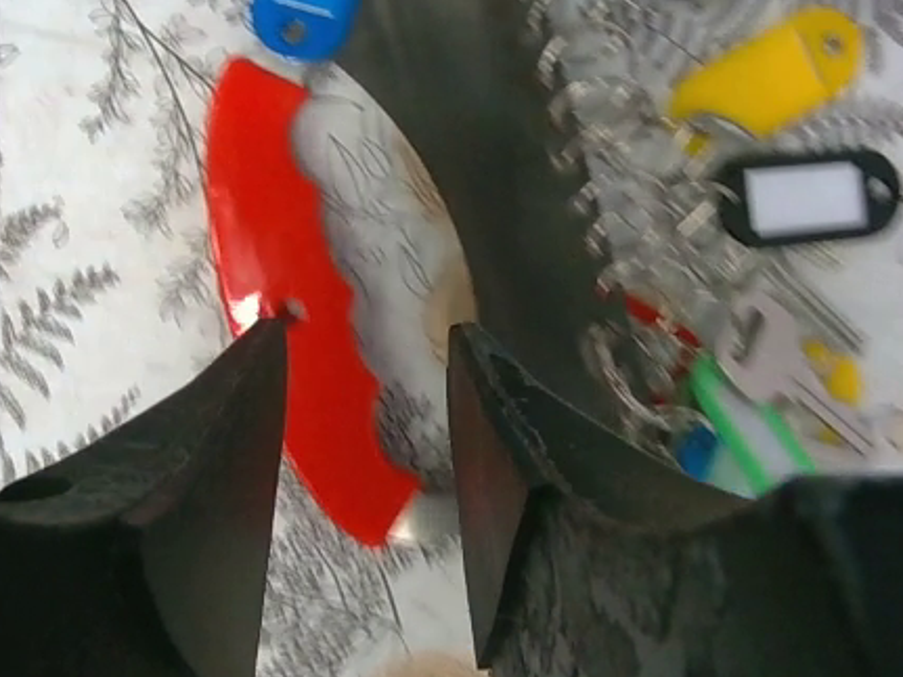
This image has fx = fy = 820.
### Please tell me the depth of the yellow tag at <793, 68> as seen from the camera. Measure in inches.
about 7.5 in

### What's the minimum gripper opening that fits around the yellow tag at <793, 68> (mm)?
about 22 mm

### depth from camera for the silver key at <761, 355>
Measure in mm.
about 198 mm

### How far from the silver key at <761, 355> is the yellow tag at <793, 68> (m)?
about 0.069 m

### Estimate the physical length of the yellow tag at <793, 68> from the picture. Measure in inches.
about 1.6 in

